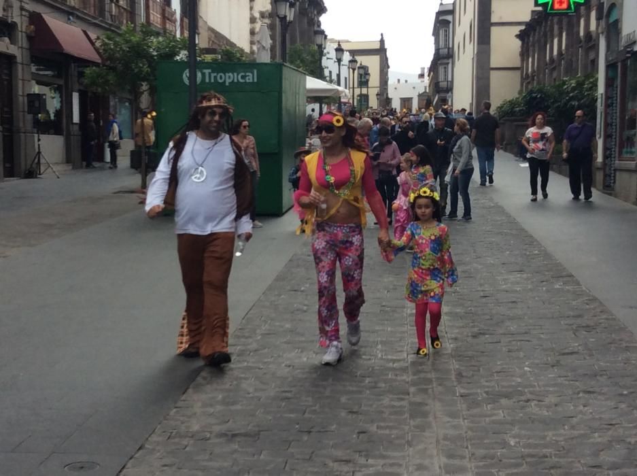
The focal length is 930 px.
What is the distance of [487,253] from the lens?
37.1 feet

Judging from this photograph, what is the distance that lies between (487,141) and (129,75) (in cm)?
791

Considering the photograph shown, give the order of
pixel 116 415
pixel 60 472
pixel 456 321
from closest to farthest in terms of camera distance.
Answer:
pixel 60 472 → pixel 116 415 → pixel 456 321

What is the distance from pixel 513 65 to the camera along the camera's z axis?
53.0 m

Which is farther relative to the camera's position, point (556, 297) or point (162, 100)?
point (162, 100)

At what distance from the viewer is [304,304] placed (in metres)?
8.31

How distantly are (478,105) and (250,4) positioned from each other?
16341 mm

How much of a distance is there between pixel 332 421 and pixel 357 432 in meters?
0.22

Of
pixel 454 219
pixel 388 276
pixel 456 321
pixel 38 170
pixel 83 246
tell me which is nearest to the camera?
pixel 456 321

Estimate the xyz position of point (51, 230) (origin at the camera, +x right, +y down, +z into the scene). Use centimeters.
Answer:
(-379, -10, 1327)

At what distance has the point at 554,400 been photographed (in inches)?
213

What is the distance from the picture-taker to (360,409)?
529 cm

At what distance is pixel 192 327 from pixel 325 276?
1027 mm

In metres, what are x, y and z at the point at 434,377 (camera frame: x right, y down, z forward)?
(0.74, 0.89, 5.94)

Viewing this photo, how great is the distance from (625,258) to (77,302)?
20.0ft

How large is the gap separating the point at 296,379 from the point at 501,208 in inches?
436

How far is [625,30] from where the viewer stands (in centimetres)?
1758

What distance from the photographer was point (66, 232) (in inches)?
517

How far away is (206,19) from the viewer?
4531 centimetres

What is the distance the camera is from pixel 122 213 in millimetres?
15648

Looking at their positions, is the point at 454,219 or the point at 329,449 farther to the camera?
the point at 454,219

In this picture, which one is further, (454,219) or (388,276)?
(454,219)

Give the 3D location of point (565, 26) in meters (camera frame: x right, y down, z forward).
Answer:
(9.57, -8.21, 36.22)
